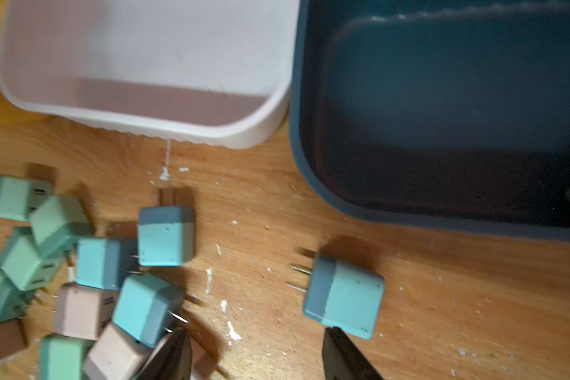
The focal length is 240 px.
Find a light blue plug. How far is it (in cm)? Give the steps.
Position in the image: (166, 224)
Edges: (138, 236), (194, 236)
Size in pixels = 194 - 138 = 56 px
Physical size ≈ 4.5 cm
Depth = focal length × physical size / size in pixels = 240 × 4.5 / 56 = 19.3 cm
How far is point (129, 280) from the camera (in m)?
0.198
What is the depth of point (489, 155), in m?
0.164
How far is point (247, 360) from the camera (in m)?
0.194
